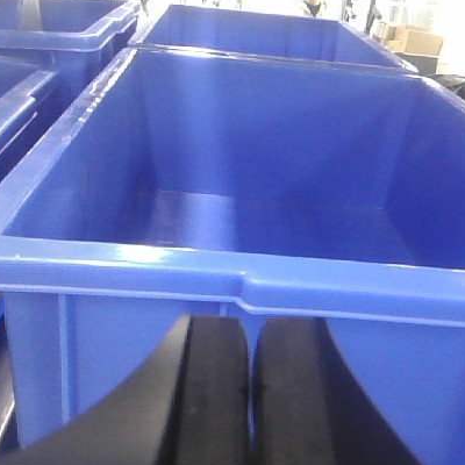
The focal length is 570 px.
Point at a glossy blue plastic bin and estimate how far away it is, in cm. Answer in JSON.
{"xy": [184, 26], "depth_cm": 104.2}
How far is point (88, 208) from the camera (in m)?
0.40
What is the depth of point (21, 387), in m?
0.26
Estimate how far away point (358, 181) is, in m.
0.69
